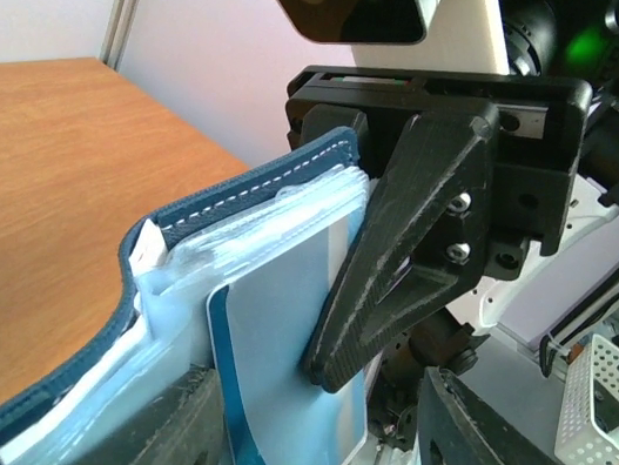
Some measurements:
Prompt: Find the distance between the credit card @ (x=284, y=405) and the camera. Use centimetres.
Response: ~11 cm.

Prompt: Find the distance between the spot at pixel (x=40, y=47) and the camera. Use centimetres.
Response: ~78 cm.

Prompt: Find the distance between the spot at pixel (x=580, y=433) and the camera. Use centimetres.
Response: ~61 cm.

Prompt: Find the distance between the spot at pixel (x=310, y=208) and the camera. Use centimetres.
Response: ~11 cm.

